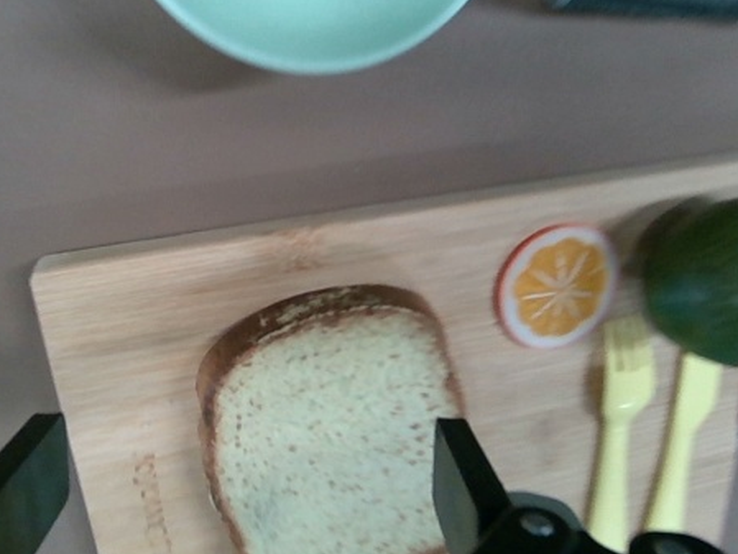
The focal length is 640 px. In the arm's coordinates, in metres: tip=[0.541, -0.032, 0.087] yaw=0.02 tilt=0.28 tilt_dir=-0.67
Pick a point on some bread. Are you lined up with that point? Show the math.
Bread: pixel (331, 431)
Going straight down, the gripper lands at: (218, 295)
Error right in the picture ≈ 0.042 m
Error up in the picture ≈ -0.061 m
Picture right, in the arm's axes = (cos(yaw), sin(yaw)) = (cos(0.02), sin(0.02)) = (1.000, 0.020)
Picture up, in the arm's axes = (-sin(yaw), cos(yaw)) = (-0.020, 1.000)
Move = error right × picture right + error up × picture up = 0.042 × (1.000, 0.020) + (-0.061) × (-0.020, 1.000) = (0.043, -0.060) m
New position = tip + move = (0.541, -0.032) + (0.043, -0.060) = (0.584, -0.092) m
Length of the move = √(0.043² + (-0.060)²) = 0.074 m
Lined up (within 0.02 m)? 0.074 ≥ 0.02, so no
